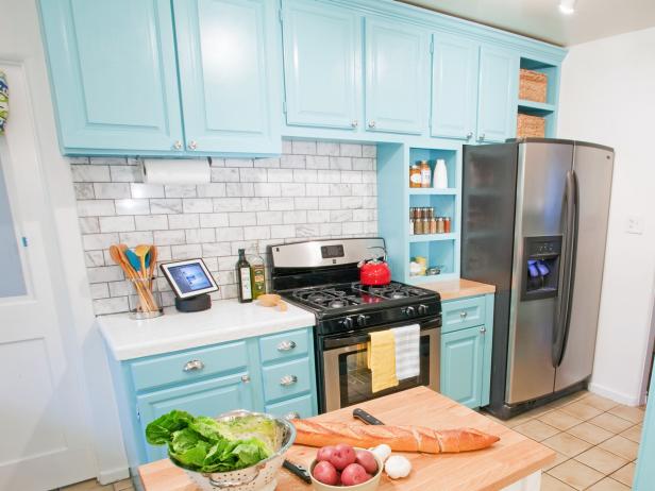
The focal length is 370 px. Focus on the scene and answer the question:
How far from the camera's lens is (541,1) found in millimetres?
2129

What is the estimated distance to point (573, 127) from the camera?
113 inches

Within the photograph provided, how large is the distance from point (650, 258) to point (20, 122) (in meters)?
3.80

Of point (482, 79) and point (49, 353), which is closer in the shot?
point (49, 353)

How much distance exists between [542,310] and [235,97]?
2275mm

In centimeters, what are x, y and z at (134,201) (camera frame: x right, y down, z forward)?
(-103, -23, 197)

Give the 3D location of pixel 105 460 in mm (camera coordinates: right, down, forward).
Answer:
(-1228, 1193, 2051)

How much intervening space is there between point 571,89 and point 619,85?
1.05ft

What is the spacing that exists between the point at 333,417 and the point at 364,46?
1.93 metres

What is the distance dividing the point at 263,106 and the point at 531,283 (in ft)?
6.50

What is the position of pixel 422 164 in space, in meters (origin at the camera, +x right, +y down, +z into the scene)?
(0.66, -0.56, 2.56)

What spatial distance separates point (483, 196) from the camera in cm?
251

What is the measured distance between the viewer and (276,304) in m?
1.99

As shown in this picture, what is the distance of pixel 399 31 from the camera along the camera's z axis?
218 cm

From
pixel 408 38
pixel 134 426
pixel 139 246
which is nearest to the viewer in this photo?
pixel 134 426

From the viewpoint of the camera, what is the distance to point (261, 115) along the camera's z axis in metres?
1.87

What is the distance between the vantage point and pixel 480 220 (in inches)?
100

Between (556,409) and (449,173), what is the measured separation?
1.85 meters

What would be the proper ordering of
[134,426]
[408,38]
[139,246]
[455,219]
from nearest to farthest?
[134,426] < [139,246] < [408,38] < [455,219]

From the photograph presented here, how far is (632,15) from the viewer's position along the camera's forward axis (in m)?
2.29

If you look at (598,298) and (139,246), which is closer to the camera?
(139,246)

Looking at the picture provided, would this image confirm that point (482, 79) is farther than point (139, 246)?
Yes

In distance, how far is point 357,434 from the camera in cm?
92
